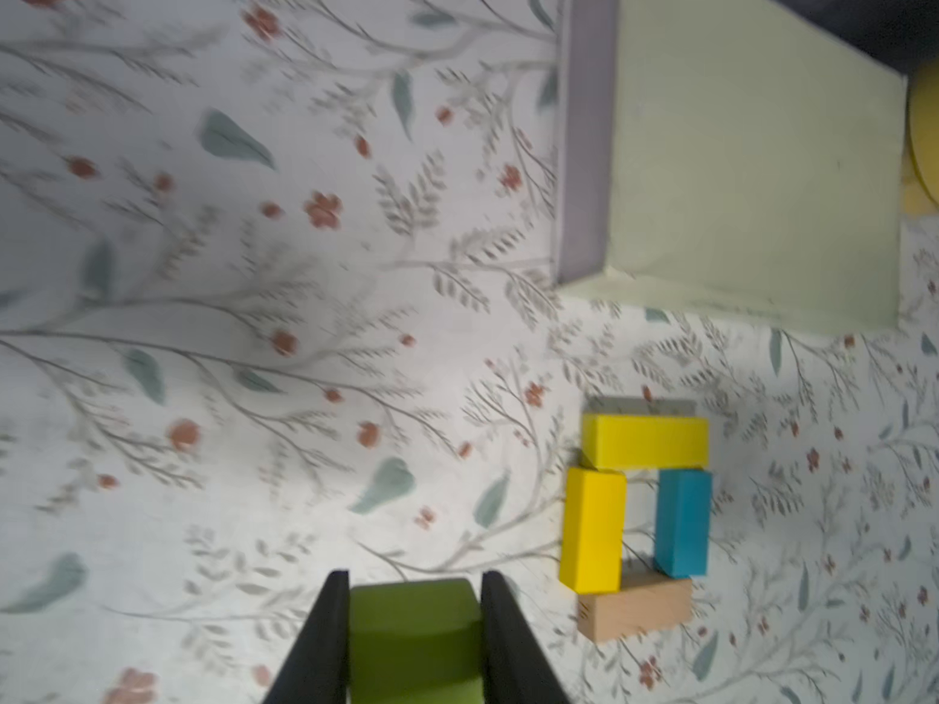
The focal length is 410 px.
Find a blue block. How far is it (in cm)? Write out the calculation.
Pixel: (686, 487)
Edges: (656, 521), (709, 525)
Size in the image = sqrt((709 - 656)^2 + (525 - 521)^2) = 53 px
Physical size ≈ 3.3 cm
Depth = focal length * physical size / size in the image = 410 * 3.3 / 53 = 25.5 cm
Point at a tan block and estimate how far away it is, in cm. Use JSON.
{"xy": [649, 605], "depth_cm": 23.2}
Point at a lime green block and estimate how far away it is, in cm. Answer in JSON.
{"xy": [416, 623], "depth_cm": 8.4}
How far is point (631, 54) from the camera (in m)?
0.202
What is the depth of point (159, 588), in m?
0.161
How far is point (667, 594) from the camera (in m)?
0.237
